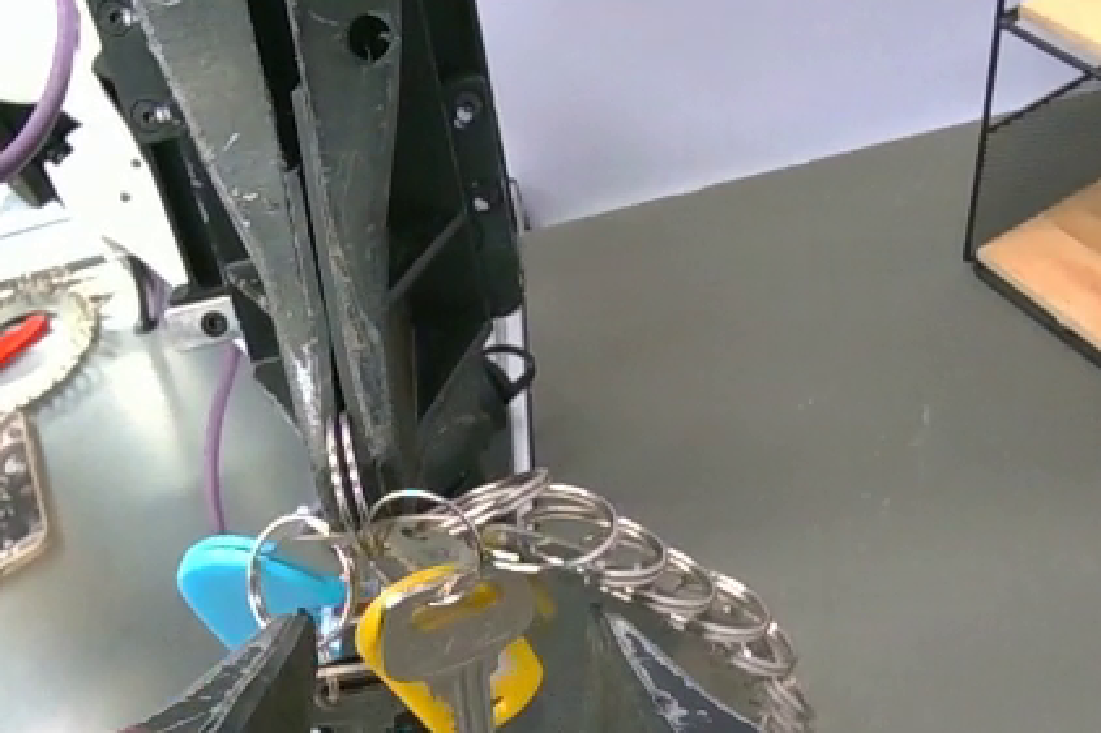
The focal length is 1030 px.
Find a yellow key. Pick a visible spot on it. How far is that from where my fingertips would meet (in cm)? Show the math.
Where the fingertips would meet: at (449, 635), depth: about 14.9 cm
Yellow key: at (413, 643), depth: about 15.2 cm
Ahead = object depth - fingertip depth = 15.2 - 14.9 = 0.3 cm
Right of the fingertips: about -0.5 cm
Down from the fingertips: about 0.2 cm
Distance = sqrt(ahead^2 + right^2 + down^2) = sqrt(0.3^2 + (-0.5)^2 + 0.2^2) = 0.6 cm
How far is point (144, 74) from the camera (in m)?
0.193
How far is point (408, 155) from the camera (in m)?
0.198
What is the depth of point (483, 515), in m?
0.152
